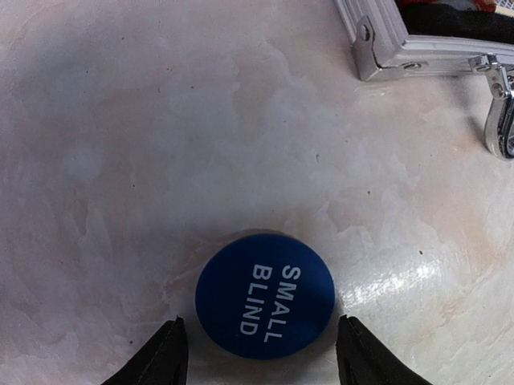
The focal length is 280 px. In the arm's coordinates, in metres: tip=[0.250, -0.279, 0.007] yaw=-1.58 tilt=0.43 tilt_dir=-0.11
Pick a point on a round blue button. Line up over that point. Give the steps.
Round blue button: pixel (267, 297)
Going straight down, the gripper lands at: (261, 333)
Error right in the image ≈ 0.003 m
Error up in the image ≈ 0.015 m
Image right, in the arm's axes = (cos(yaw), sin(yaw)) = (cos(-1.58), sin(-1.58)) = (-0.009, -1.000)
Image up, in the arm's axes = (-sin(yaw), cos(yaw)) = (1.000, -0.009)
Move = error right · image right + error up · image up = 0.003 · (-0.009, -1.000) + 0.015 · (1.000, -0.009) = (0.015, -0.003) m
Goal = tip + move = (0.250, -0.279) + (0.015, -0.003) = (0.265, -0.282) m
Length of the move = √(0.015² + (-0.003)²) = 0.015 m
Lined up before the move (within 0.02 m)? 0.015 < 0.02, so yes
